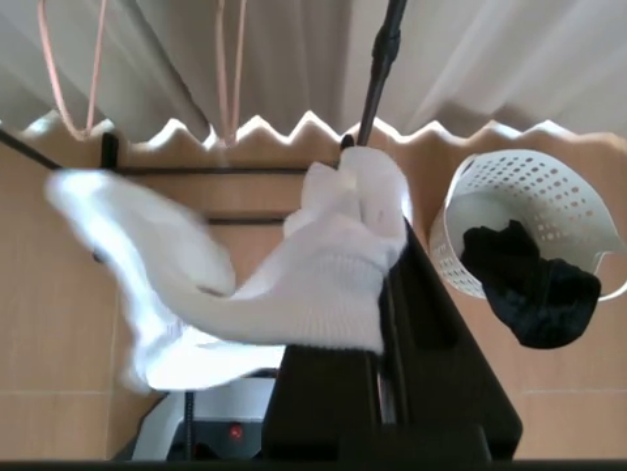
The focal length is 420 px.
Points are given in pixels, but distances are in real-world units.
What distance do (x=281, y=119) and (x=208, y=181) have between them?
0.32m

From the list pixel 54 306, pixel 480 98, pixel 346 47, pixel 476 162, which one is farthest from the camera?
pixel 54 306

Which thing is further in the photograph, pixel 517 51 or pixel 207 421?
pixel 207 421

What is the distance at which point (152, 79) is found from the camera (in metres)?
1.10

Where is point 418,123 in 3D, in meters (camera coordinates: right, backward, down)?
(0.334, -1.320, -0.351)

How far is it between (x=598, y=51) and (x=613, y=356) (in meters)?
0.93

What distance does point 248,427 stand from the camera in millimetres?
1019

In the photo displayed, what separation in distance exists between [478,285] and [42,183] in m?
1.35

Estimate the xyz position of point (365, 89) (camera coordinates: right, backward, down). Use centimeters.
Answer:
(13.8, -111.0, -38.3)

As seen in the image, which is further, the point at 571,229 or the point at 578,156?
the point at 578,156

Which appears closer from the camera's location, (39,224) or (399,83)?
(399,83)

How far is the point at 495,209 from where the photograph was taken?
1328 mm

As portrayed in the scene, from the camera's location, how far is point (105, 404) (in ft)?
4.17

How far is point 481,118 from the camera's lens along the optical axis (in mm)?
1237

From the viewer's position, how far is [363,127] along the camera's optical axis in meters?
0.78

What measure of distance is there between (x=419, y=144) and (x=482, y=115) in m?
0.23

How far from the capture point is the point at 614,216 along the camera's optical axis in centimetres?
134.1

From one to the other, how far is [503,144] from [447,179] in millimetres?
234

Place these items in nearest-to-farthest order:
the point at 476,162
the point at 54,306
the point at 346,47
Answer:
the point at 346,47 < the point at 476,162 < the point at 54,306

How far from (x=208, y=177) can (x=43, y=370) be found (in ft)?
2.49

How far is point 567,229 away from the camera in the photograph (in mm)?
1139

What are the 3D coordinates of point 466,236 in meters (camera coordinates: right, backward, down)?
(0.482, -1.302, 0.003)

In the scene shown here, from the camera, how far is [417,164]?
4.532ft
